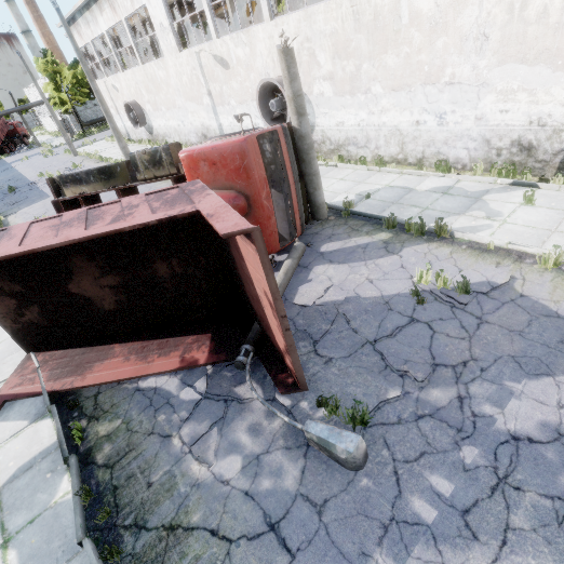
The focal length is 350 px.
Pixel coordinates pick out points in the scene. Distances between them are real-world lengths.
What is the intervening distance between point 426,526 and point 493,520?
724 mm

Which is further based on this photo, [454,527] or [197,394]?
[197,394]

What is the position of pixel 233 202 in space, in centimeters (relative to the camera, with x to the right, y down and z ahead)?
(-110, -180, 782)

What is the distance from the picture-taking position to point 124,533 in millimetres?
4658

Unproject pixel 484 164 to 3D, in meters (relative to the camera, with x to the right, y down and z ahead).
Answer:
(6.19, -3.58, 10.60)

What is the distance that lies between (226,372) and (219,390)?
40 cm

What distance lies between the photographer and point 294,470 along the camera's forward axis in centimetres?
482

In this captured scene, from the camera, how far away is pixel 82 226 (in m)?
5.44

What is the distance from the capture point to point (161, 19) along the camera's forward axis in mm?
18807

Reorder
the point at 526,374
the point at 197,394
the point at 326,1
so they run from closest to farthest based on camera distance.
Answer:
the point at 526,374 < the point at 197,394 < the point at 326,1

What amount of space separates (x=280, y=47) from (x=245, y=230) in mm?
6246

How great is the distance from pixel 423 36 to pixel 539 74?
3327 mm

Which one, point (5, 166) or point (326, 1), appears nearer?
point (326, 1)

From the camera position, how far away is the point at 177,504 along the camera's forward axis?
4809 mm

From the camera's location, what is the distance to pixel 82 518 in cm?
486

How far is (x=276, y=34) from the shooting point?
44.9 feet

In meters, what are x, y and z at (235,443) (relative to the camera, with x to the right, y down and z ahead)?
(-0.73, 2.49, 5.34)

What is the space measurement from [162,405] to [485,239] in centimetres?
762

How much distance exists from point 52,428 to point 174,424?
99.2 inches

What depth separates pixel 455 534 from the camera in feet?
12.7

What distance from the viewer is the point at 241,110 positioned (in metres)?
17.9

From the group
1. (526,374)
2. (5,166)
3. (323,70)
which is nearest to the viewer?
(526,374)

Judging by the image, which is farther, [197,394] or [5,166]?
[5,166]
